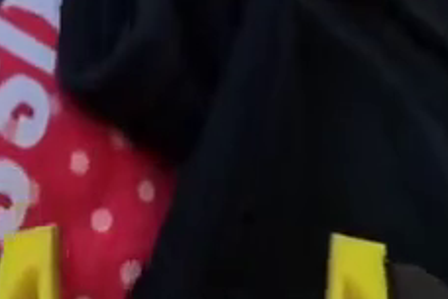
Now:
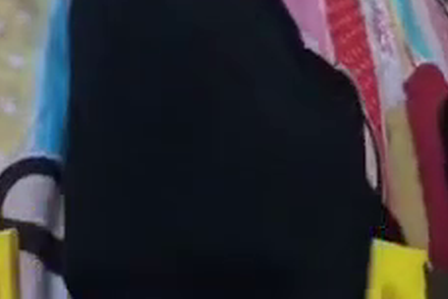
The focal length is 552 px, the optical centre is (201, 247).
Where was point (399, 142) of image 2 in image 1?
out of view
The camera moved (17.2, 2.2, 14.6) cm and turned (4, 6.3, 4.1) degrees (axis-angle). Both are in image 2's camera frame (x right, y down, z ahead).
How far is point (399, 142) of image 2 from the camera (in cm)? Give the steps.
Match in image 1: out of view, so can't triangulate
Depth ~ 59.9 cm
